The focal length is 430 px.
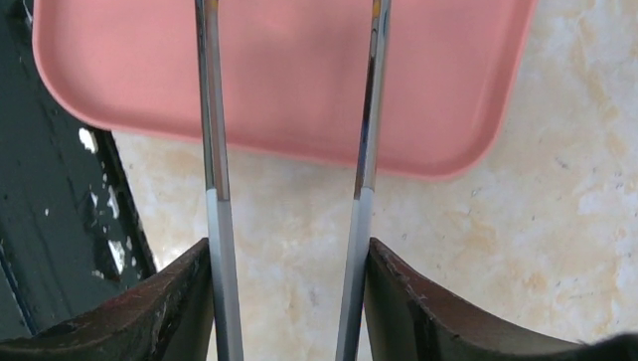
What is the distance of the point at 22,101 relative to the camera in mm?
192

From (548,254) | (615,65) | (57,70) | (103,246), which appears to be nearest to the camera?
(57,70)

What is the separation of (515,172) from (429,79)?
74 millimetres

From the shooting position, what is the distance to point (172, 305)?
0.089 m

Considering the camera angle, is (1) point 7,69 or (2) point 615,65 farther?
(2) point 615,65

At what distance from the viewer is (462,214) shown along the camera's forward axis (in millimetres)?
242

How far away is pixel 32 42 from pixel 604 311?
1.147 feet

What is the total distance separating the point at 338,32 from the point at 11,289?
206mm

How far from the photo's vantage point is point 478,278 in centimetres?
25.3

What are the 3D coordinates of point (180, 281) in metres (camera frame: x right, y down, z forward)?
(-0.033, 0.024, 0.100)

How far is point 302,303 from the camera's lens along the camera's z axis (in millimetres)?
239

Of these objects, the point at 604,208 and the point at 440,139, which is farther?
the point at 604,208

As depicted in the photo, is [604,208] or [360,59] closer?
[360,59]

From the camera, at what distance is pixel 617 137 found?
0.805ft

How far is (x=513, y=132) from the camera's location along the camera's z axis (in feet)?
0.772

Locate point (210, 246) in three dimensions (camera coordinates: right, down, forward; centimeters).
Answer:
(-3.4, 2.0, 13.1)

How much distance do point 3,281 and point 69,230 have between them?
42 mm

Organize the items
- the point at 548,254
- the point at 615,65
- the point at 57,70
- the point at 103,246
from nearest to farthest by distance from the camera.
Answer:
the point at 57,70, the point at 103,246, the point at 615,65, the point at 548,254

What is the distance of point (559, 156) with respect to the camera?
242mm

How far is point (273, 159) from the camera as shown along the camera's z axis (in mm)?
219

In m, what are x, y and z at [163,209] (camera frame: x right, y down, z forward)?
(-0.079, 0.015, 0.216)

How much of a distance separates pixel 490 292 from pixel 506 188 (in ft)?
0.208

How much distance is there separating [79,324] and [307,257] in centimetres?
16.4
